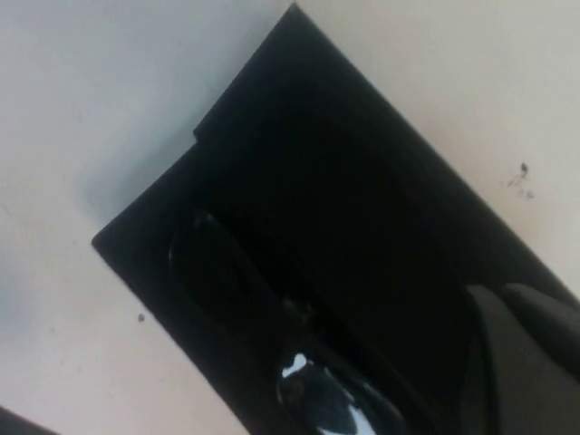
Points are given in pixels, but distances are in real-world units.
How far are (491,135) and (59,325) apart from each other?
0.807 ft

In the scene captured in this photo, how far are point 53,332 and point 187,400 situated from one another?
83mm

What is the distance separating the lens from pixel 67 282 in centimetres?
30.2

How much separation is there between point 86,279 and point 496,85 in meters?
0.24

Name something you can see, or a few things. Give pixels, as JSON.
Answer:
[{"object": "glasses", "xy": [246, 290]}, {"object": "case", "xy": [362, 190]}]

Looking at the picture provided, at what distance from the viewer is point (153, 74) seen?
0.31 meters

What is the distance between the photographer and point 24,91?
326 millimetres

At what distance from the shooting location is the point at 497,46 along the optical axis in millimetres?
277

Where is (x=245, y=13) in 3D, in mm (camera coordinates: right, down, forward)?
(-24, -118, 303)

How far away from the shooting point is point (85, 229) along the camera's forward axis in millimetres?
307

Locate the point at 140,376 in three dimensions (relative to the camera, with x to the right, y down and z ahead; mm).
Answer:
(-76, 76, 285)

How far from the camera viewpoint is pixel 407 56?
0.28 m

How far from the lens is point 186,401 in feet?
0.92

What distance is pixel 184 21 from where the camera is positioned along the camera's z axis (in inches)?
12.16

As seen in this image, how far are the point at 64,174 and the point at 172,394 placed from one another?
0.14m
